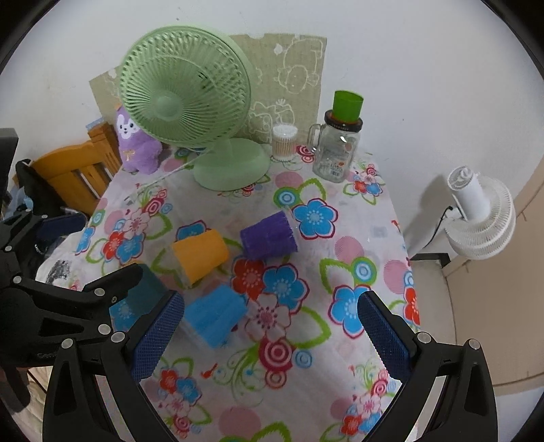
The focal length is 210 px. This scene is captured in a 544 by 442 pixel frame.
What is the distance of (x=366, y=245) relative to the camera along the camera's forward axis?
344 millimetres

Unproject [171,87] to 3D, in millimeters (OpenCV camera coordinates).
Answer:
(-125, -183, 195)

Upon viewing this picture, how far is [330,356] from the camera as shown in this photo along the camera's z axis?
0.816ft

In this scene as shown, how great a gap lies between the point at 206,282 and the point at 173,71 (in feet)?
1.001

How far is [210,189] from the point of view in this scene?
0.419m

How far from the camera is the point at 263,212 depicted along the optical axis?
0.385 meters

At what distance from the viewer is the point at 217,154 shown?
16.47 inches

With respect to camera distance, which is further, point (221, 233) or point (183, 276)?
point (221, 233)

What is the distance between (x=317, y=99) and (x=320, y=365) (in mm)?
516

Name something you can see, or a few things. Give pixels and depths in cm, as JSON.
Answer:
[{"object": "light blue cup", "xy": [216, 315], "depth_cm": 23.2}, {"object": "purple cup", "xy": [269, 236], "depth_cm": 28.9}]

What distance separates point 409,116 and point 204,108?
49.4cm

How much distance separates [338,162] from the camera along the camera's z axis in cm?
37.4

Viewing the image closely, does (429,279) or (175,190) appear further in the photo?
(429,279)

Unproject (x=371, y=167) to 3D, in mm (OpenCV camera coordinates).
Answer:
(252, -162, 460)

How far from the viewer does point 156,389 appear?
21.3 cm

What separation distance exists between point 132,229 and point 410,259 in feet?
4.615

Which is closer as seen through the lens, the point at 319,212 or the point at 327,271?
the point at 327,271

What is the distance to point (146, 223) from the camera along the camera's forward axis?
375mm
